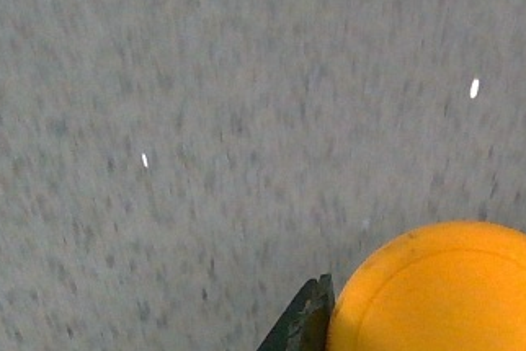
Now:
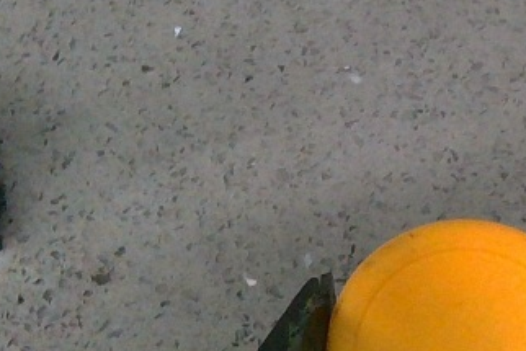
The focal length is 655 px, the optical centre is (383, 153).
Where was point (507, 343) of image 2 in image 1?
moved
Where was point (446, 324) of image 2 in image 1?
moved
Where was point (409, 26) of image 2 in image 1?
out of view
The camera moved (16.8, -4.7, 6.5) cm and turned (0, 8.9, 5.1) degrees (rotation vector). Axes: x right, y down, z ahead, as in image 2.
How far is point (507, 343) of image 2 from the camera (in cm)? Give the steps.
Match in image 1: it moved, so can't triangulate
Depth ≈ 8.0 cm
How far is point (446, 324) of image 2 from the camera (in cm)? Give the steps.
Match in image 1: it moved, so can't triangulate
Depth ≈ 8.2 cm
